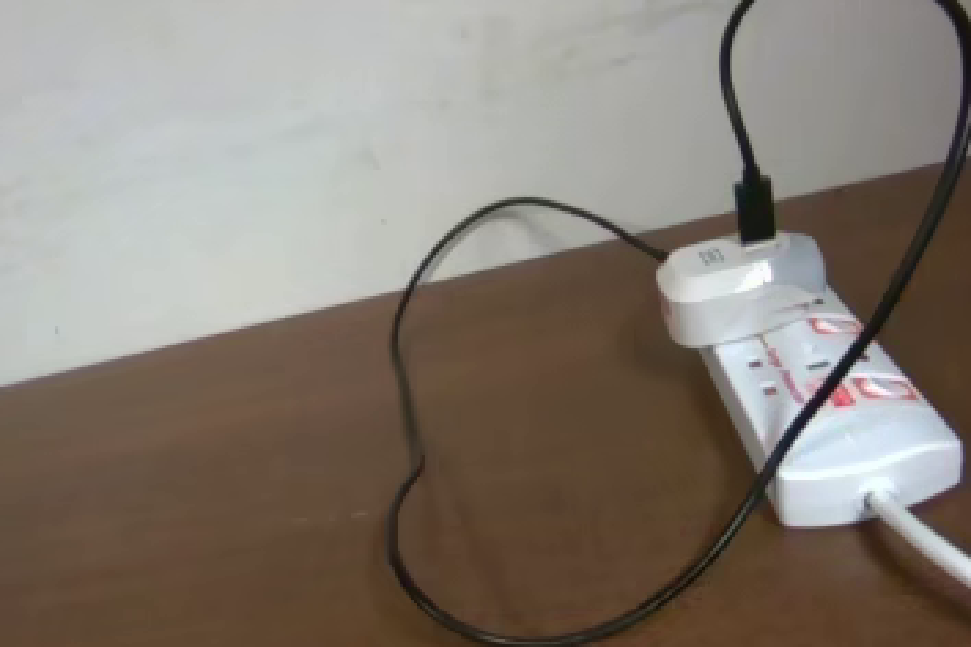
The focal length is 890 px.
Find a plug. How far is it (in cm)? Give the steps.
Pixel: (741, 289)
Edges: (664, 303), (824, 266)
Apparent span = √((824 − 664)² + (303 − 266)²) = 164 px
Actual span ≈ 6.9 cm
Distance = focal length × actual span ÷ apparent span = 890 × 6.9 ÷ 164 = 37.4 cm
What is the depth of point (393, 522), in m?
0.397
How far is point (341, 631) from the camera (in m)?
0.350
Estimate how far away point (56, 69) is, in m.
0.570
